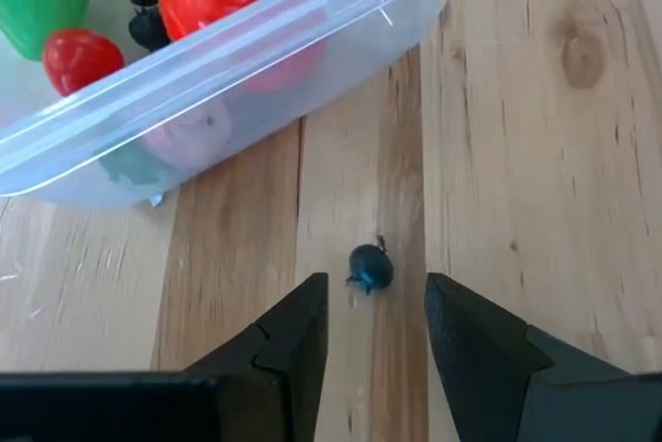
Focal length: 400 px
The gripper needs to line up with the red tomato seen at (82, 57); what side-to-side move does that take?
10.3 centimetres to the left
how far forward along the gripper's pointing direction is the red tomato seen at (82, 57) relative to the finger tips
About 5.2 centimetres
